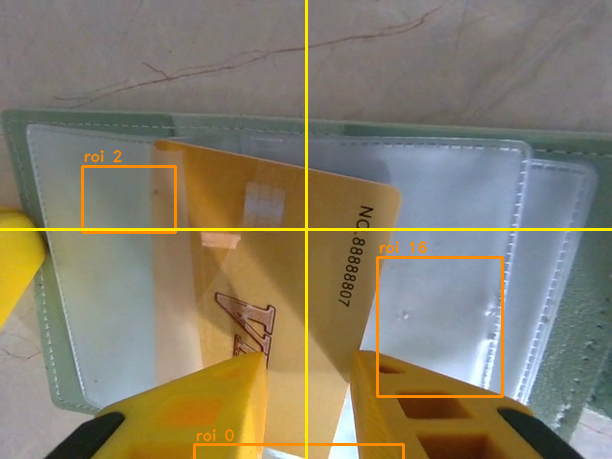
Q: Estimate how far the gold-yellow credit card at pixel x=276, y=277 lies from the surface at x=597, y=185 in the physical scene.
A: 6.7 centimetres
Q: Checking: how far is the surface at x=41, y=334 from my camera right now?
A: 14.0 centimetres
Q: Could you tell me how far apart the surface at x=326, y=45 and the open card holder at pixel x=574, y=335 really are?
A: 8.0 centimetres
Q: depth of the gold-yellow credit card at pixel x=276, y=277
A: 8.9 centimetres
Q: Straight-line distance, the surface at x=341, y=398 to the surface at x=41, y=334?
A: 11.7 centimetres
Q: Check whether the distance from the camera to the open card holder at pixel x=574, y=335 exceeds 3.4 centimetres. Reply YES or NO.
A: YES
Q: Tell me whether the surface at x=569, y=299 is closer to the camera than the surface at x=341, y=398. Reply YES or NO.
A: YES
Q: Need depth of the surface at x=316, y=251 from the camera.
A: 8.4 centimetres
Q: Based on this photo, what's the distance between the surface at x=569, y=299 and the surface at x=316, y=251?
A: 5.3 centimetres
